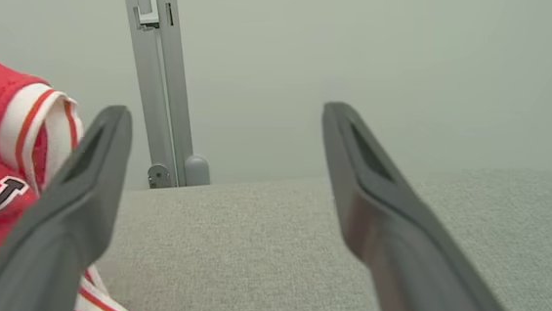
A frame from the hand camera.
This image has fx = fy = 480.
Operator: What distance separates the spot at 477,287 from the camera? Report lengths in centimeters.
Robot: about 7.5 centimetres
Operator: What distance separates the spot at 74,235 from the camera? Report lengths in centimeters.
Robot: about 7.9 centimetres
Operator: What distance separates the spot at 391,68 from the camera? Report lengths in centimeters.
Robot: about 66.6 centimetres
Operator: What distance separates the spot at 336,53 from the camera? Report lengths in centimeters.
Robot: about 64.7 centimetres
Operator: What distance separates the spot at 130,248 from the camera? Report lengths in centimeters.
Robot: about 38.4 centimetres
